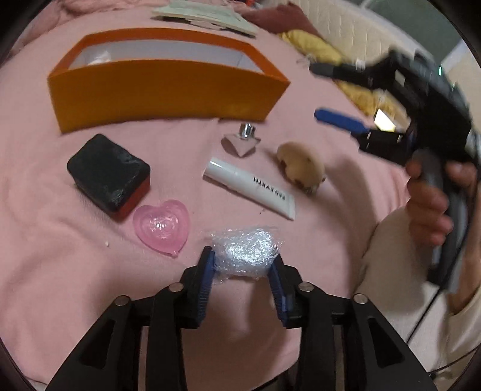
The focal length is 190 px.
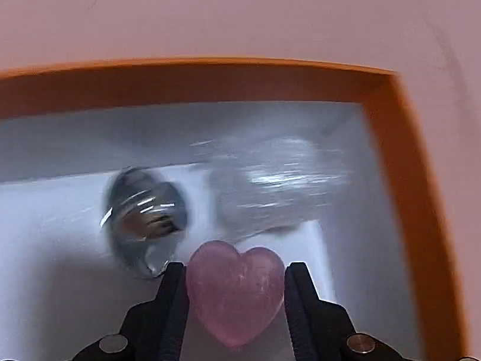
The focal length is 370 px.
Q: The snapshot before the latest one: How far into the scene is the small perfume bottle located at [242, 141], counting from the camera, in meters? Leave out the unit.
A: 0.164
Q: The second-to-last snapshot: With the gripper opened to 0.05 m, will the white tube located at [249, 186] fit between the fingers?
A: yes
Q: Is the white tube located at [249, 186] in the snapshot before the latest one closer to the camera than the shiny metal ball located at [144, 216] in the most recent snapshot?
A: no
